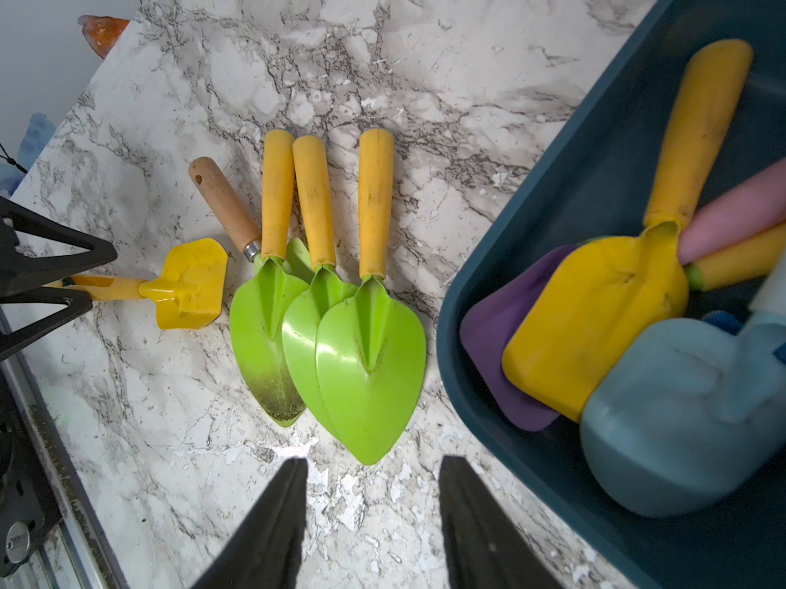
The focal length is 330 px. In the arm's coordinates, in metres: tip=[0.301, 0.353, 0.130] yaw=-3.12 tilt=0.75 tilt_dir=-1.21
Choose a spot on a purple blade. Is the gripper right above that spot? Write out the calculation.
Purple blade: pixel (491, 322)
Going straight down, the gripper lands at: (423, 424)
Offset right in the image ~ 0.042 m
Offset up in the image ~ 0.054 m
Image right, in the arm's axes = (cos(yaw), sin(yaw)) = (cos(-3.12), sin(-3.12)) = (-1.000, -0.022)
Image up, in the arm's axes = (-sin(yaw), cos(yaw)) = (0.022, -1.000)
Move = offset right * image right + offset up * image up = 0.042 * (-1.000, -0.022) + 0.054 * (0.022, -1.000) = (-0.041, -0.055) m
Goal = tip + move = (0.301, 0.353) + (-0.041, -0.055) = (0.260, 0.298) m
Length of the move = sqrt((-0.041)**2 + (-0.055)**2) = 0.069 m
Lined up (within 0.02 m)? 0.069 >= 0.02, so no
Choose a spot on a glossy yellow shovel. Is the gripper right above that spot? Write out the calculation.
Glossy yellow shovel: pixel (616, 287)
Going straight down, the gripper lands at: (423, 424)
Offset right in the image ~ 0.096 m
Offset up in the image ~ 0.066 m
Image right, in the arm's axes = (cos(yaw), sin(yaw)) = (cos(-3.12), sin(-3.12)) = (-1.000, -0.022)
Image up, in the arm's axes = (-sin(yaw), cos(yaw)) = (0.022, -1.000)
Move = offset right * image right + offset up * image up = 0.096 * (-1.000, -0.022) + 0.066 * (0.022, -1.000) = (-0.095, -0.068) m
Goal = tip + move = (0.301, 0.353) + (-0.095, -0.068) = (0.206, 0.285) m
Length of the move = sqrt((-0.095)**2 + (-0.068)**2) = 0.117 m
Lined up (within 0.02 m)? 0.117 >= 0.02, so no
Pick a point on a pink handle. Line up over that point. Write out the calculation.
Pink handle: pixel (741, 211)
Going straight down, the gripper lands at: (423, 424)
Offset right in the image ~ 0.152 m
Offset up in the image ~ 0.098 m
Image right, in the arm's axes = (cos(yaw), sin(yaw)) = (cos(-3.12), sin(-3.12)) = (-1.000, -0.022)
Image up, in the arm's axes = (-sin(yaw), cos(yaw)) = (0.022, -1.000)
Move = offset right * image right + offset up * image up = 0.152 * (-1.000, -0.022) + 0.098 * (0.022, -1.000) = (-0.150, -0.101) m
Goal = tip + move = (0.301, 0.353) + (-0.150, -0.101) = (0.151, 0.252) m
Length of the move = sqrt((-0.150)**2 + (-0.101)**2) = 0.181 m
Lined up before moving (within 0.02 m)? 0.181 >= 0.02, so no
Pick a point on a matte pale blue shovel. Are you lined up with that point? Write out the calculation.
Matte pale blue shovel: pixel (698, 406)
Going straight down, the gripper lands at: (423, 424)
Offset right in the image ~ 0.121 m
Offset up in the image ~ 0.017 m
Image right, in the arm's axes = (cos(yaw), sin(yaw)) = (cos(-3.12), sin(-3.12)) = (-1.000, -0.022)
Image up, in the arm's axes = (-sin(yaw), cos(yaw)) = (0.022, -1.000)
Move = offset right * image right + offset up * image up = 0.121 * (-1.000, -0.022) + 0.017 * (0.022, -1.000) = (-0.121, -0.020) m
Goal = tip + move = (0.301, 0.353) + (-0.121, -0.020) = (0.180, 0.333) m
Length of the move = sqrt((-0.121)**2 + (-0.020)**2) = 0.123 m
Lined up (within 0.02 m)? 0.123 >= 0.02, so no
